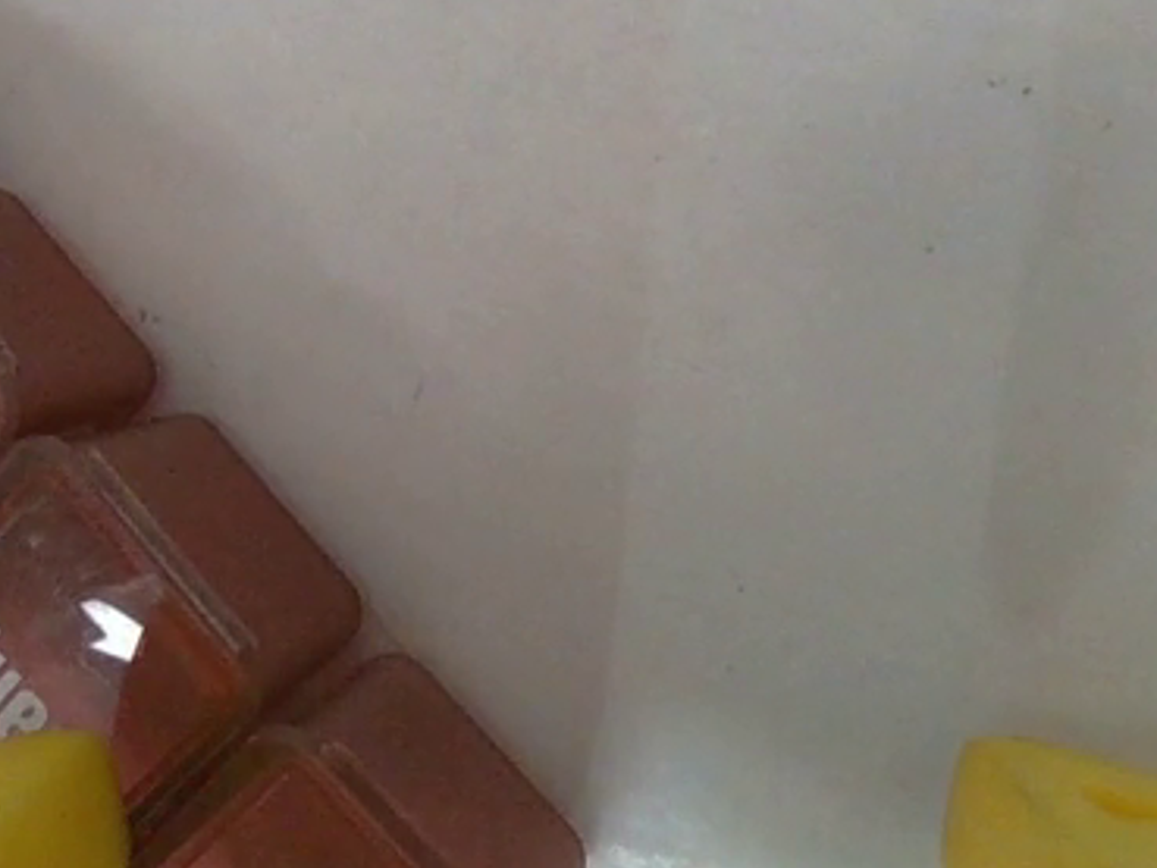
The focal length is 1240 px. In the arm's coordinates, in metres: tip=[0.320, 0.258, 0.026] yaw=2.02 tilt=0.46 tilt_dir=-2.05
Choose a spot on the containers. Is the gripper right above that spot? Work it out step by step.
Containers: at (48, 546)
Going straight down, the gripper lands at: (573, 732)
Gap right in the image ≈ -0.035 m
Gap up in the image ≈ 0.019 m
Image right, in the arm's axes = (cos(yaw), sin(yaw)) = (cos(2.02), sin(2.02)) = (-0.434, 0.901)
Image up, in the arm's axes = (-sin(yaw), cos(yaw)) = (-0.901, -0.434)
Move = gap right × image right + gap up × image up = -0.035 × (-0.434, 0.901) + 0.019 × (-0.901, -0.434) = (-0.002, -0.040) m
New position = tip + move = (0.320, 0.258) + (-0.002, -0.040) = (0.318, 0.218) m
Length of the move = √((-0.002)² + (-0.040)²) = 0.040 m
Lined up (within 0.02 m)? 0.040 ≥ 0.02, so no
